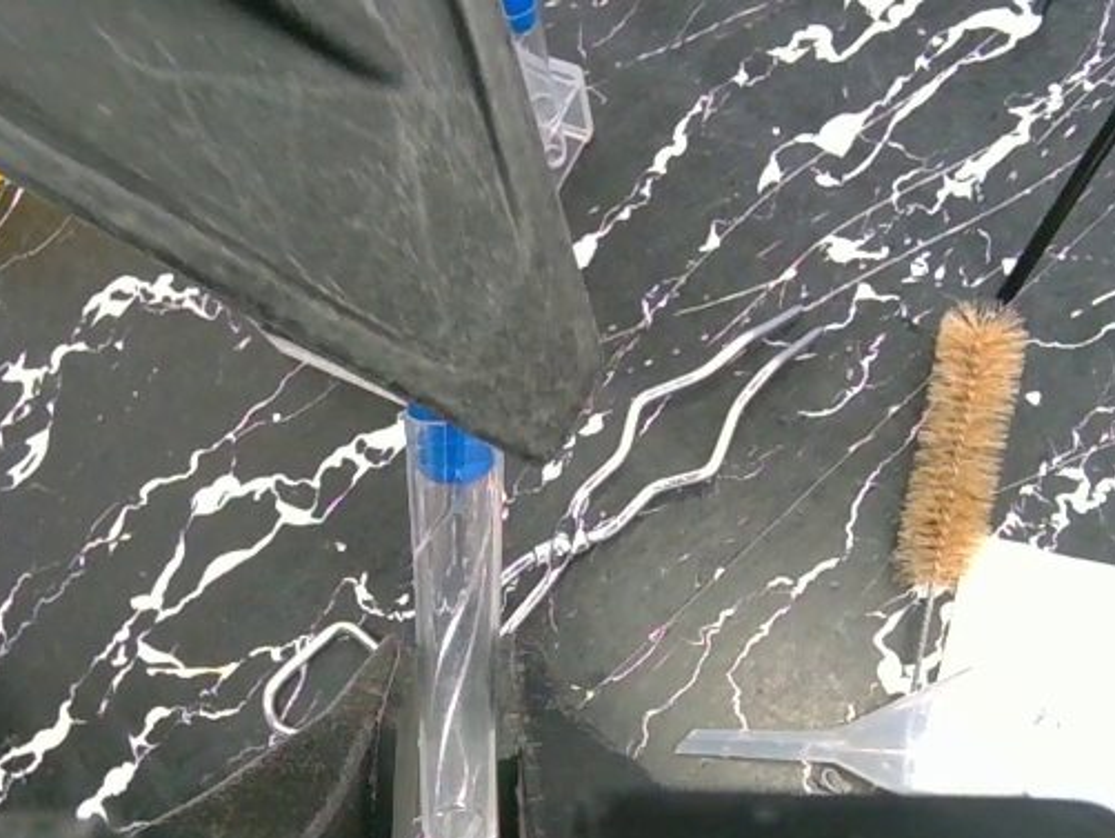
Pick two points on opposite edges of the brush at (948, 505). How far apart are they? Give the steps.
Real size ≈ 12.6 cm
Opposite edges: (912, 685), (990, 304)
Size in the image = √((990 - 912)² + (685 - 304)²) = 389 px
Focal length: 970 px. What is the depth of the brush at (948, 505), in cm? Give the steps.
Distance from the camera = focal length · real size / size in the image = 970 · 12.6 / 389 = 31.4 cm
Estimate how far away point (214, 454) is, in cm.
37.7
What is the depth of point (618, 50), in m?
0.385
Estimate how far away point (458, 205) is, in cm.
8.8
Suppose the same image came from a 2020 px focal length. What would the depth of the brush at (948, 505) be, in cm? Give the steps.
Distance from the camera = focal length · real size / size in the image = 2020 · 12.6 / 389 = 65.4 cm
